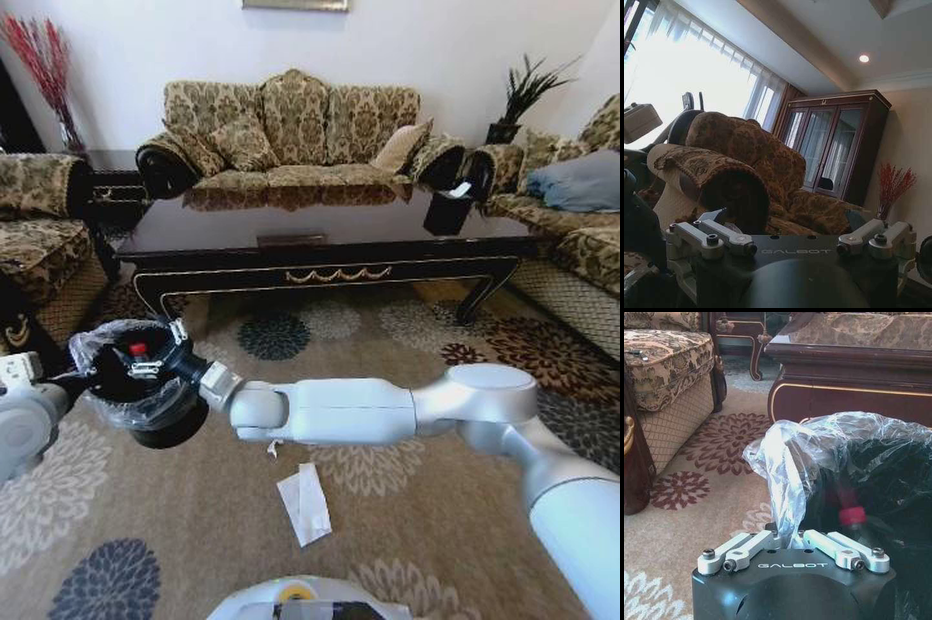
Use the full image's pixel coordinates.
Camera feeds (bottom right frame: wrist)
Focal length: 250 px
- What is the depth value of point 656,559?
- roughly 69.7 cm
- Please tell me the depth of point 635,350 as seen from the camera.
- roughly 77.4 cm
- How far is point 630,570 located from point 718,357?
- roughly 108.4 cm
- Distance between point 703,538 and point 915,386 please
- roughly 72.0 cm
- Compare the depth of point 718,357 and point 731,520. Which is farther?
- point 718,357
